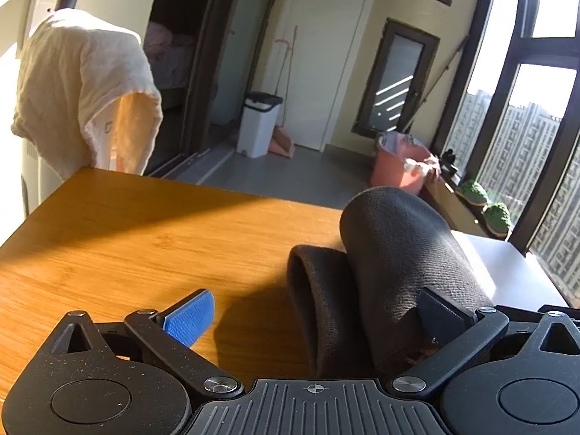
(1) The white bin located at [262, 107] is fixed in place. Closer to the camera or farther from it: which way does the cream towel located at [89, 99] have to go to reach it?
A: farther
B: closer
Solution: A
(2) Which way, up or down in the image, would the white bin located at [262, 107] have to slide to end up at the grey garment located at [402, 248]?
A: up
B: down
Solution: B
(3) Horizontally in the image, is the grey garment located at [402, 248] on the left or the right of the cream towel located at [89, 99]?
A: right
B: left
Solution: A
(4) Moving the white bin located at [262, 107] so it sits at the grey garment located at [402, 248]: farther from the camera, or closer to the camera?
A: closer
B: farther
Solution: A
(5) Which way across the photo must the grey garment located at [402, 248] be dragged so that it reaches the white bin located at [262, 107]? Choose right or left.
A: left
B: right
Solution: A
